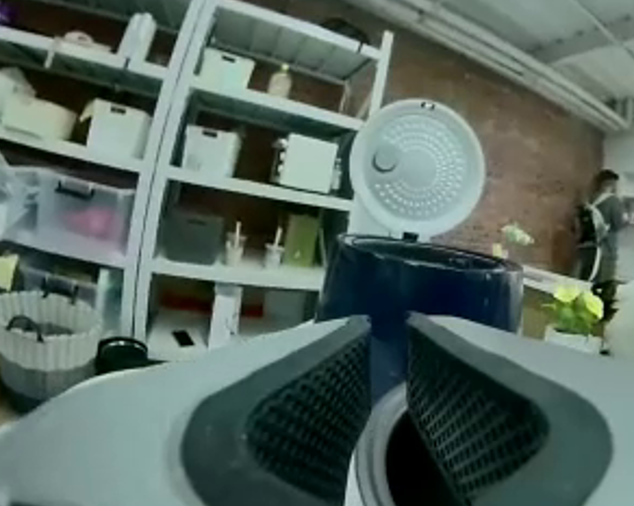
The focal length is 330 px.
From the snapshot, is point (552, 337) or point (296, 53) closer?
point (552, 337)

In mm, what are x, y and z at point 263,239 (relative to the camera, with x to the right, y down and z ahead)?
(-344, -78, 2176)

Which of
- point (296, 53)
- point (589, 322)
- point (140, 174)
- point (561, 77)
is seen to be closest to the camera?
point (589, 322)

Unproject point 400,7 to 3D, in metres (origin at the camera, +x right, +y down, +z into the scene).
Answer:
(0.547, -1.707, 1.816)

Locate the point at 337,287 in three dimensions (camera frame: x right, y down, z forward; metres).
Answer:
(0.024, 0.043, 0.412)

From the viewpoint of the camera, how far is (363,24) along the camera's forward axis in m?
2.041

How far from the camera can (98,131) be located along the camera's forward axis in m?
1.306

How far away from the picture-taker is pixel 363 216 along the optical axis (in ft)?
5.664

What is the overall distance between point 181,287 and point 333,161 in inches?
46.24

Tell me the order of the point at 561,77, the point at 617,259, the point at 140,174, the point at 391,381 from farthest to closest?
the point at 617,259 > the point at 561,77 > the point at 140,174 > the point at 391,381

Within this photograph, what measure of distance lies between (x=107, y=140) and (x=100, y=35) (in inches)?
36.97

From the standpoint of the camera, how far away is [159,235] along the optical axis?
1526mm

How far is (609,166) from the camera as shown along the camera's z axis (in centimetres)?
318.0

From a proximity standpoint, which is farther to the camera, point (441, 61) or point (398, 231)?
point (441, 61)

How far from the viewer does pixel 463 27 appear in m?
1.856

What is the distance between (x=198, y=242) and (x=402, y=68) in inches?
76.20

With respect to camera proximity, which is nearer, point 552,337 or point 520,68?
point 552,337

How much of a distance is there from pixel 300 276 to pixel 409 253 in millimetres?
1209

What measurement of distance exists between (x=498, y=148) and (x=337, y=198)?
195.7cm

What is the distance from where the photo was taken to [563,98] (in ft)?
8.570

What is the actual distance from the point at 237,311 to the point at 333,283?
4.774 feet

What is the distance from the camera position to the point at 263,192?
5.017 feet

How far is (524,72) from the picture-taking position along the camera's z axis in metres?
2.304
